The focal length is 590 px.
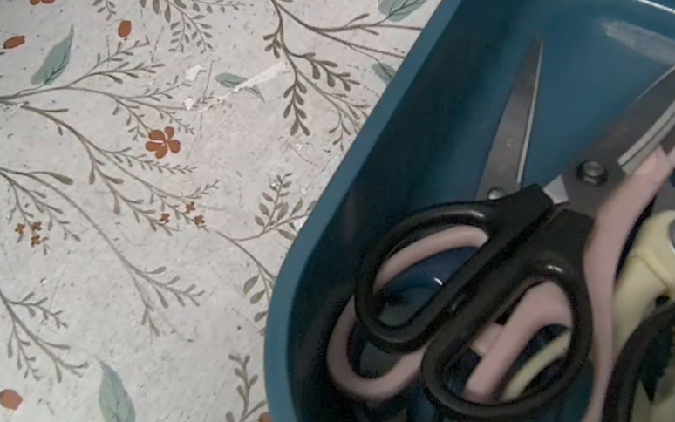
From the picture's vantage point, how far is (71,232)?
229mm

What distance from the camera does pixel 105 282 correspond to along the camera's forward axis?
219 millimetres

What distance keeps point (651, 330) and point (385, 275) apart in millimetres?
79

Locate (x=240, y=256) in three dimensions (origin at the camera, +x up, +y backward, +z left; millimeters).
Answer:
(-16, -221, 36)

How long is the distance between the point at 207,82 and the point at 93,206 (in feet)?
0.221

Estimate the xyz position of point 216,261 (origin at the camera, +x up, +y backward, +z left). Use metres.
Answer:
(-0.017, -0.220, 0.045)

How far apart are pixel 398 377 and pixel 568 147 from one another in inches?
4.50

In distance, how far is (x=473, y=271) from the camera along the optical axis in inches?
6.81

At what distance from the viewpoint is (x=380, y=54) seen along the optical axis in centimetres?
25.6

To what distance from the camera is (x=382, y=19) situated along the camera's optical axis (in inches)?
10.38

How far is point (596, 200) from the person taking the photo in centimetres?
19.0

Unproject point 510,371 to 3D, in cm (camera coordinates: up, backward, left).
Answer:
(-4.3, -16.9, -5.0)

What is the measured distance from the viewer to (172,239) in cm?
22.5

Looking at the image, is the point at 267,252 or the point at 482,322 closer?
the point at 482,322

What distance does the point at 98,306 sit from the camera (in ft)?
0.707

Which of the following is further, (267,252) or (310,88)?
(310,88)

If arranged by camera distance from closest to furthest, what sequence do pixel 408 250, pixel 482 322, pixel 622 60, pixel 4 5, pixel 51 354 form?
pixel 482 322
pixel 408 250
pixel 51 354
pixel 622 60
pixel 4 5

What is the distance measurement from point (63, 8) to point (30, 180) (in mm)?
86

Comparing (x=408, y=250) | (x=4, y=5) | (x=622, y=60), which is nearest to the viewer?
(x=408, y=250)

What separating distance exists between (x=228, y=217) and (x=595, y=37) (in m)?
0.170

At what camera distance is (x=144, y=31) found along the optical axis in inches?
10.57

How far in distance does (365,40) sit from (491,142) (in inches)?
2.85

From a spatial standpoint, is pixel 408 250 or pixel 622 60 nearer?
pixel 408 250
